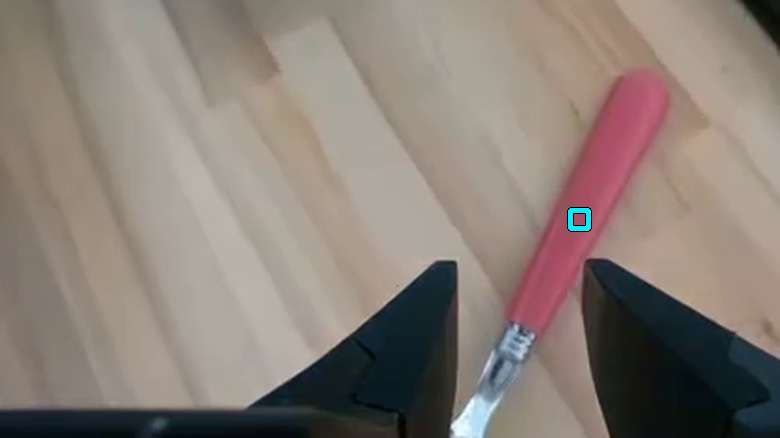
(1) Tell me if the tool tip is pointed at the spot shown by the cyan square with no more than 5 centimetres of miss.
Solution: yes
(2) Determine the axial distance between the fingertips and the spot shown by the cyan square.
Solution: about 7.6 centimetres
